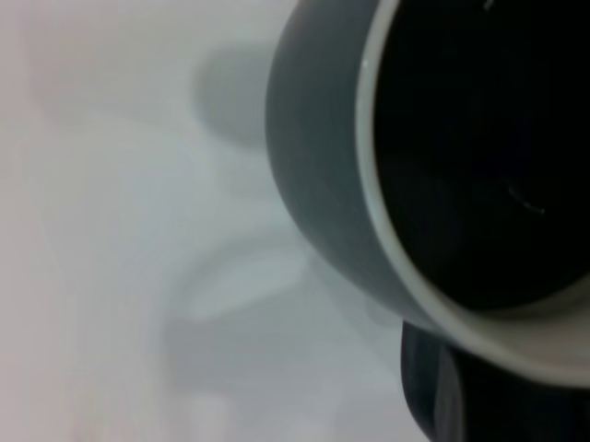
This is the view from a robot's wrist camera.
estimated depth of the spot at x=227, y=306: 186 mm
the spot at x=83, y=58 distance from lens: 167 mm
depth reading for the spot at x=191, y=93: 173 mm
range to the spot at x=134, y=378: 185 mm
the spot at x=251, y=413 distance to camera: 194 mm
